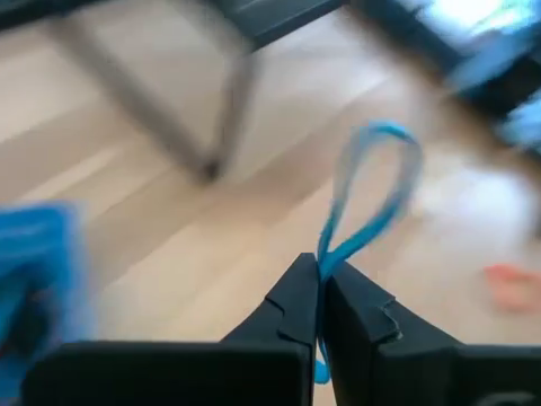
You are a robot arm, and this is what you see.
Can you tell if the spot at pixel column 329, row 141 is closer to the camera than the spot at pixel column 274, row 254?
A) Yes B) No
B)
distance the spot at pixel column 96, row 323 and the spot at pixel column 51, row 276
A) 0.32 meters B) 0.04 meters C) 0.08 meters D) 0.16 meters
B)
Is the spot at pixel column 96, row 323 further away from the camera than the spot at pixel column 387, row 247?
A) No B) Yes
A)
